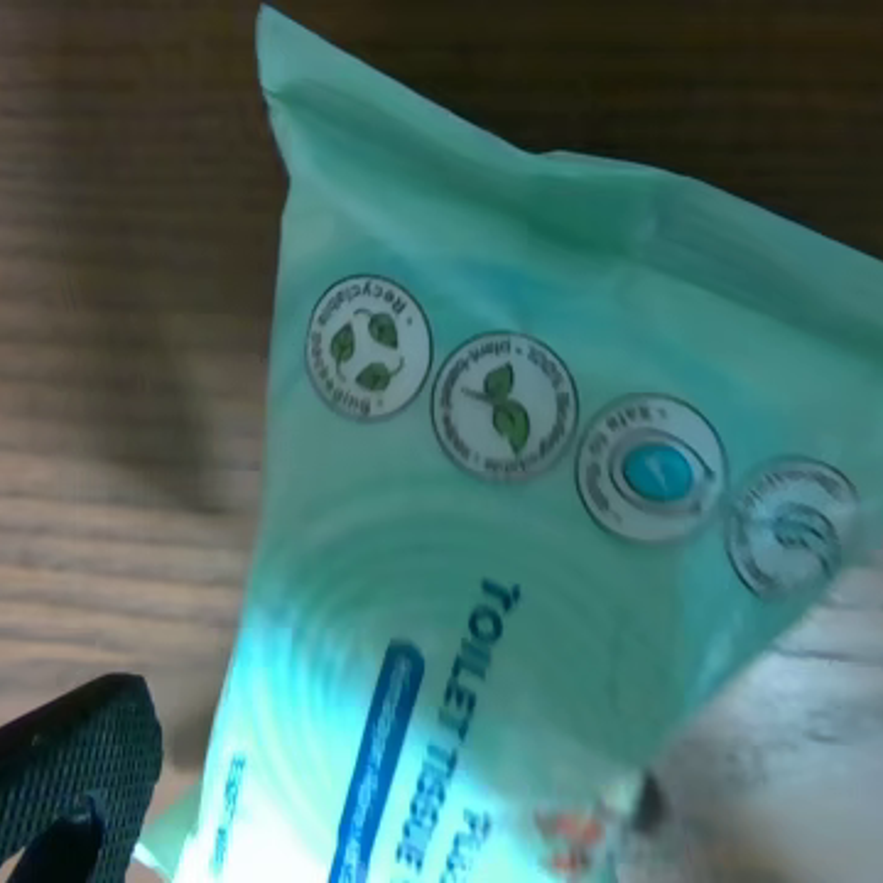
the teal wipes packet horizontal offset from tool tip - Right by 1 centimetre.
